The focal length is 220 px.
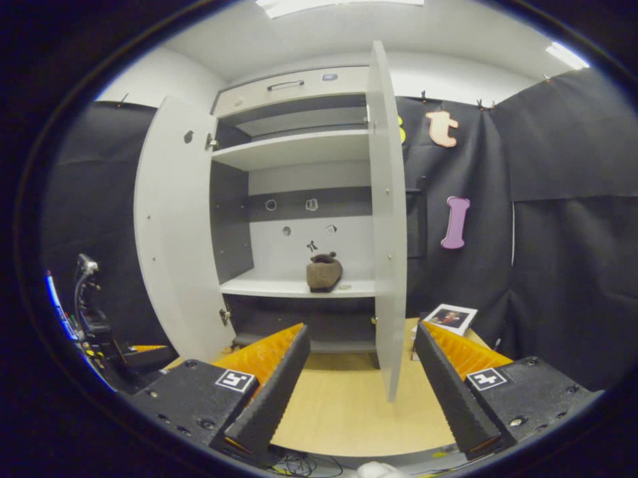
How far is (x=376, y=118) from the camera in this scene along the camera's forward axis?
0.322 m

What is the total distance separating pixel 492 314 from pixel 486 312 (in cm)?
5.6

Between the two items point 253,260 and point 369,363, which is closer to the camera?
point 369,363

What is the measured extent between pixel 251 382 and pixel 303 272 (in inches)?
28.29

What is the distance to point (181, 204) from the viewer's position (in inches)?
17.69

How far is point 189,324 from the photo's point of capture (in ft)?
1.382

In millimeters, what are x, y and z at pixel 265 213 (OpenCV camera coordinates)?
(-222, -118, 851)

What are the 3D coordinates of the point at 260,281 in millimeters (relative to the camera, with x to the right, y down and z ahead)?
(-199, 157, 685)

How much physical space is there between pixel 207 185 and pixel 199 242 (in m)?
0.186

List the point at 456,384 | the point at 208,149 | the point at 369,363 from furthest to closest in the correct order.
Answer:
the point at 369,363 → the point at 208,149 → the point at 456,384

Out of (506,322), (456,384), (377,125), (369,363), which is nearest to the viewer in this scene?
(456,384)

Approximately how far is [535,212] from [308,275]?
1081mm

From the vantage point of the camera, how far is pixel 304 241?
0.842m

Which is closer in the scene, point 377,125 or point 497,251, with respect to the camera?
point 377,125

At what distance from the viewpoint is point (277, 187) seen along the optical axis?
0.832m

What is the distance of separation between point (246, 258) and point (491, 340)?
152.6 centimetres

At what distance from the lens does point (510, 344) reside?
72.2cm

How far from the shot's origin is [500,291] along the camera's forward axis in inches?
33.39

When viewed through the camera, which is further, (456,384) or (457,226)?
(457,226)

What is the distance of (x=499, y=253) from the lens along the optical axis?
838mm

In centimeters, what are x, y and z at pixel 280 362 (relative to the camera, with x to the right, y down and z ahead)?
(-2.5, 7.5, 9.7)

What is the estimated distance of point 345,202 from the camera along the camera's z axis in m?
0.796

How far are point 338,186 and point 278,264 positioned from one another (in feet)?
1.406
